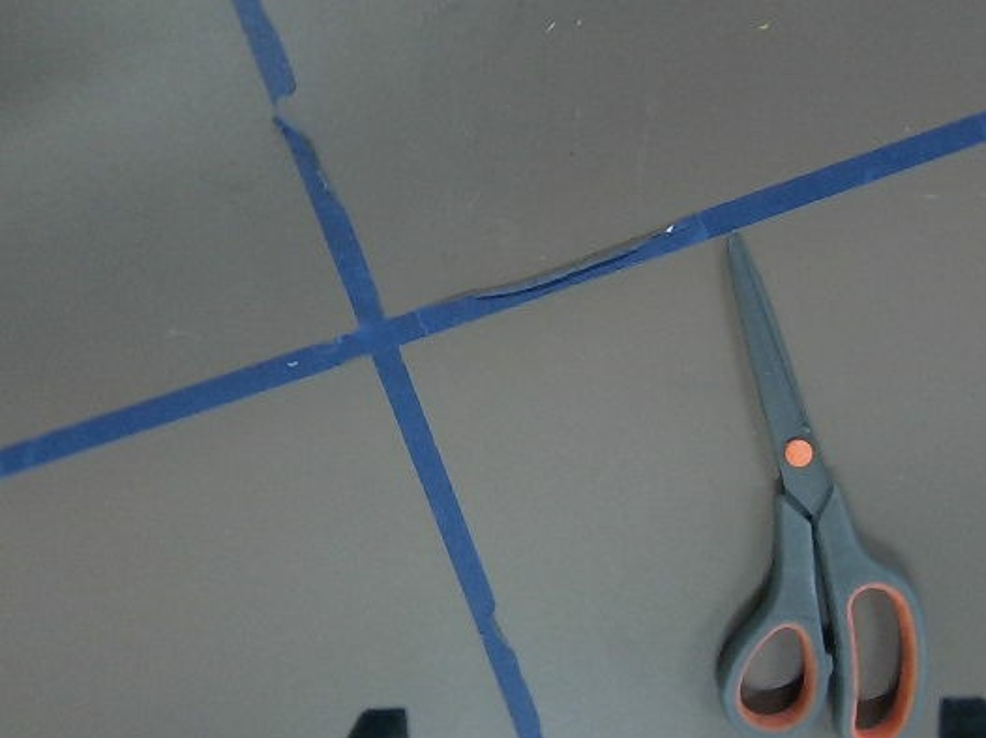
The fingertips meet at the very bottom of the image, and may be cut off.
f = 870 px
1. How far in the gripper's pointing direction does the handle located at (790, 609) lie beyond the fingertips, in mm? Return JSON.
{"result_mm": 158}
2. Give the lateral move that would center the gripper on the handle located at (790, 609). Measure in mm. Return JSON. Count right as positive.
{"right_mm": 56}
